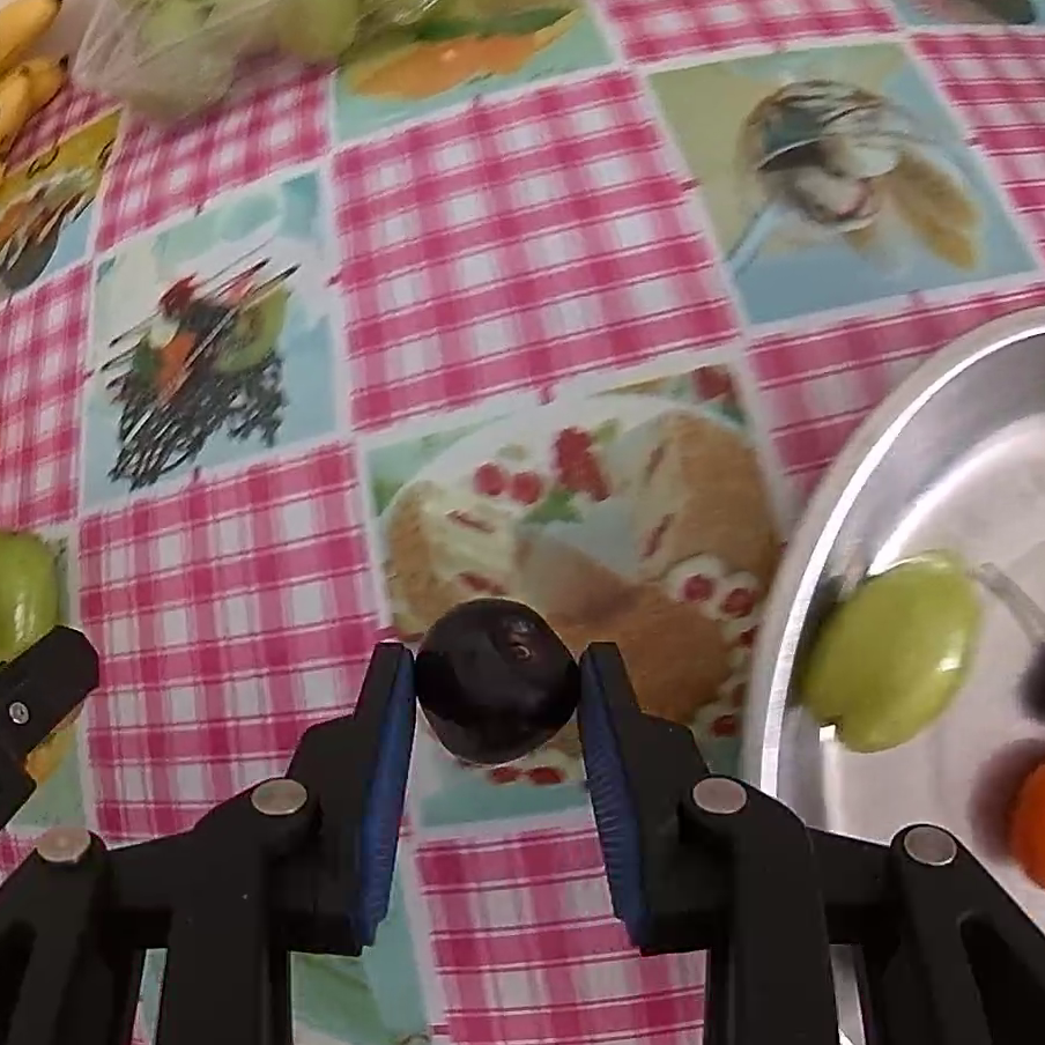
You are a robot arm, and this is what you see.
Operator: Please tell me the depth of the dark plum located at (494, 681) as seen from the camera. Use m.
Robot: 0.113m
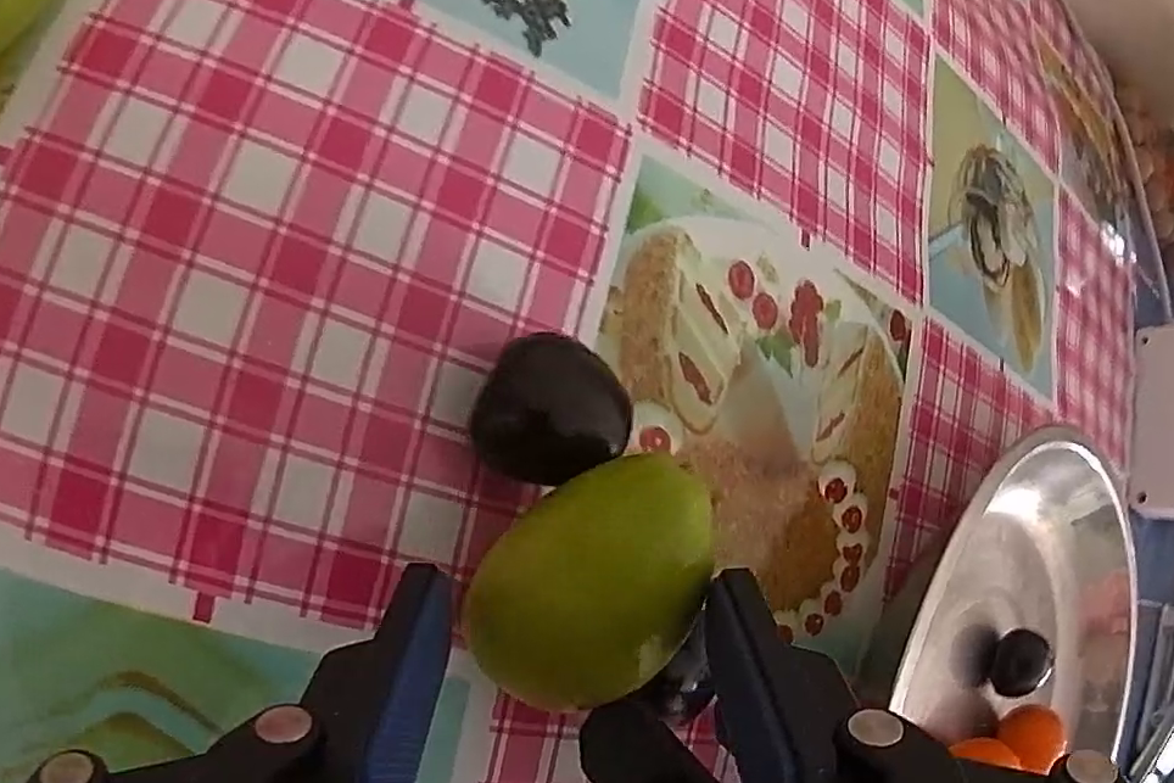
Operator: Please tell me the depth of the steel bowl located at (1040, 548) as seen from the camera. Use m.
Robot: 0.267m
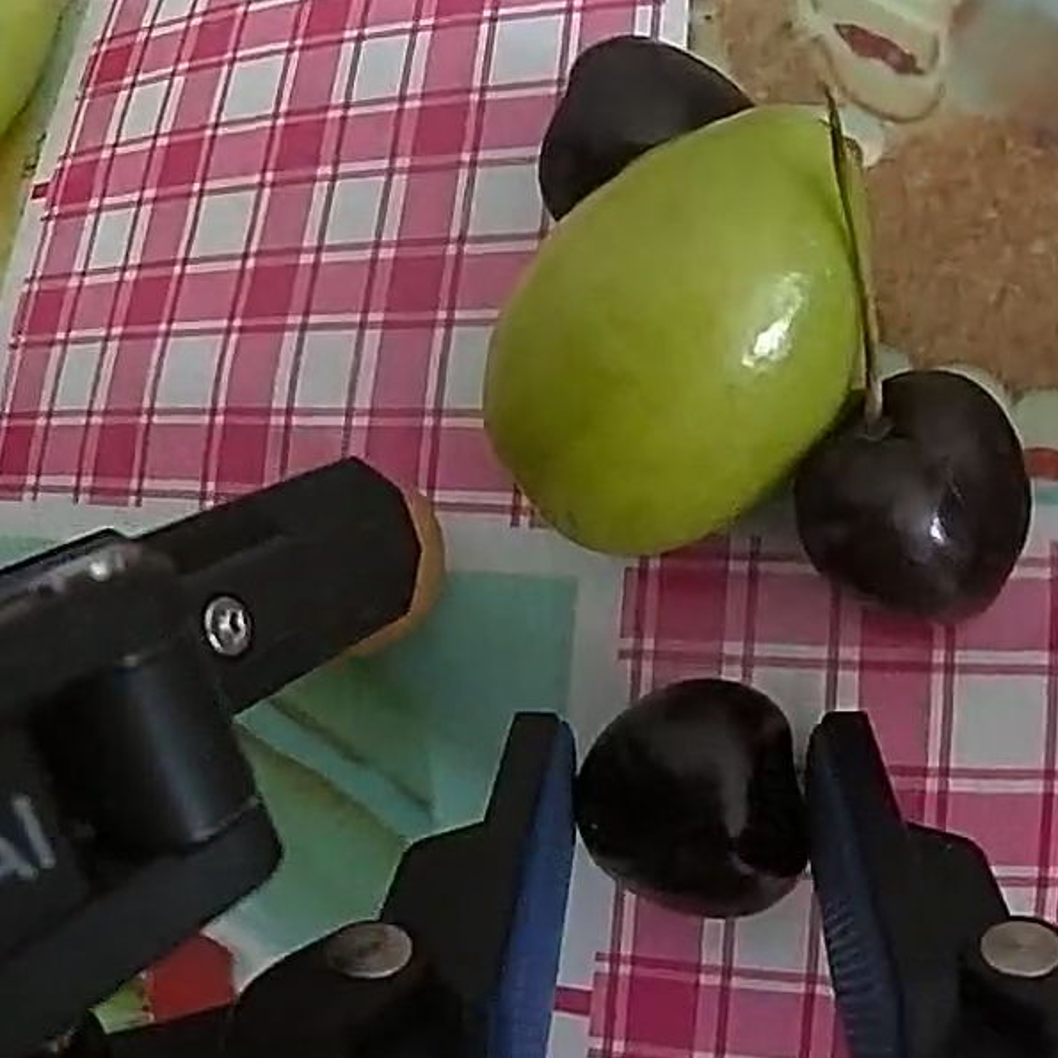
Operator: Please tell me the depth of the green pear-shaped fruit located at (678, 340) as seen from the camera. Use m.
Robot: 0.108m
